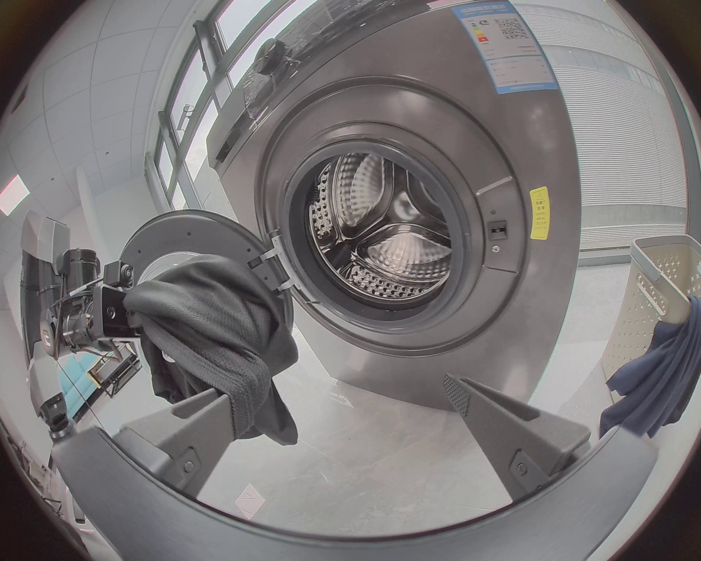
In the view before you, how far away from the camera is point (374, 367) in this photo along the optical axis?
44.6cm

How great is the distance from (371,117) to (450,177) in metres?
0.114

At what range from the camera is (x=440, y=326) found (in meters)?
0.287

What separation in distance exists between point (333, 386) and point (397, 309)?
0.442m

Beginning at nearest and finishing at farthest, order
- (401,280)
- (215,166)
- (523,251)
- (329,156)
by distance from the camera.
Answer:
(523,251), (329,156), (215,166), (401,280)

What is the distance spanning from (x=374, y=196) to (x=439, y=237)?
21.8cm

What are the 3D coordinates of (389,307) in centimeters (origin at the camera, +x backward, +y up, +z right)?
(-38.8, -5.6, 7.9)

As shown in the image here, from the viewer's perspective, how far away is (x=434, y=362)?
1.068 ft

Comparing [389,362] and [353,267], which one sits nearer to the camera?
[389,362]

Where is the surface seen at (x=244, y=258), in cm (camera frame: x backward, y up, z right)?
(-34.9, 4.4, -21.4)

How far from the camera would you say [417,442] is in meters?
0.367

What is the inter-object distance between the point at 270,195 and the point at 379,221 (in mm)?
325

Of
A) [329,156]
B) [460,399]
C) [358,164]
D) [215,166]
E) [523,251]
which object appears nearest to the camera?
[460,399]

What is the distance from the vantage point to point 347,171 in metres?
0.527

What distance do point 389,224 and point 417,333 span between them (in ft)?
1.101

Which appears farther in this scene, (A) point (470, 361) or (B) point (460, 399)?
(A) point (470, 361)

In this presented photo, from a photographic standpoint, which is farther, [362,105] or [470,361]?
[470,361]

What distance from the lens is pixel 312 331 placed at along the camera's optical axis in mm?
501

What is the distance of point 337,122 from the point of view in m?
0.198

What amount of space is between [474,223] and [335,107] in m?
0.219

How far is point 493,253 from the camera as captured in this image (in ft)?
0.624

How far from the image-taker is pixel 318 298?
16.24 inches

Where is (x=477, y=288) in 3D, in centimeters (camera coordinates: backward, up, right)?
(-22.3, -1.1, 16.6)
